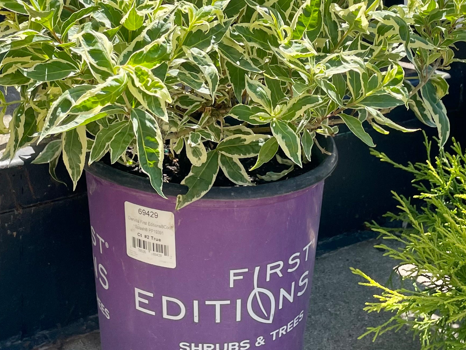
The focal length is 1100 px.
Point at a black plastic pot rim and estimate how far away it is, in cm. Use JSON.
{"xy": [234, 191], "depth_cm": 104.2}
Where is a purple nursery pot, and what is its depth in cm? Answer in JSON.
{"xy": [205, 293], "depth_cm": 106.6}
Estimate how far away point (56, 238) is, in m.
1.23
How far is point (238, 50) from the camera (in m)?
1.03
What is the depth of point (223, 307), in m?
1.07
